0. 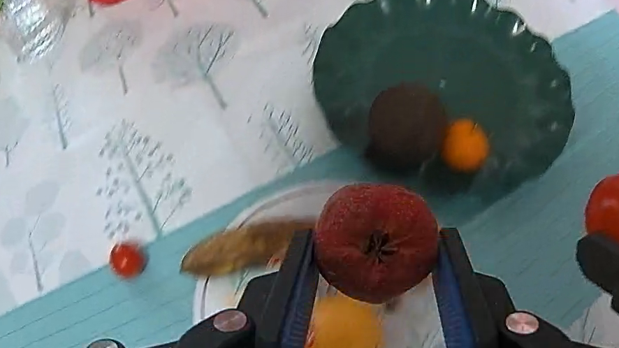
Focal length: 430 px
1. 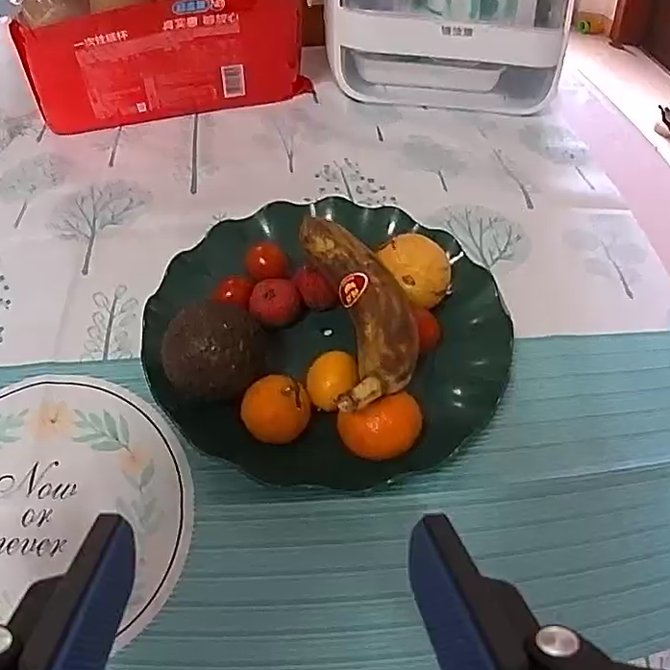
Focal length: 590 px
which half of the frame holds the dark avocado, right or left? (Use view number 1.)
Left
